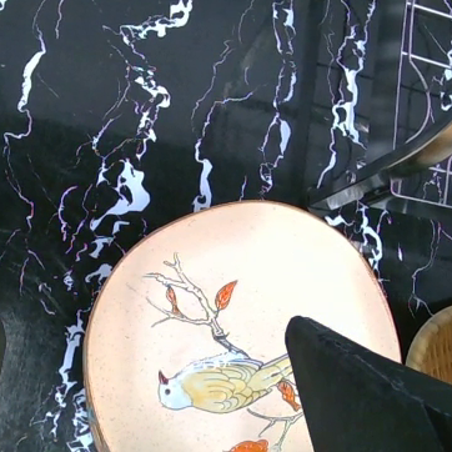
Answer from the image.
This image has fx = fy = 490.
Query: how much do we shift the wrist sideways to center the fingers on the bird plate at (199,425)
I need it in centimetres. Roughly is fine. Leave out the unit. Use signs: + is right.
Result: +3
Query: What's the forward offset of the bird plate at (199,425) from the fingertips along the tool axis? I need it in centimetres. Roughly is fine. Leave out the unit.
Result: 4
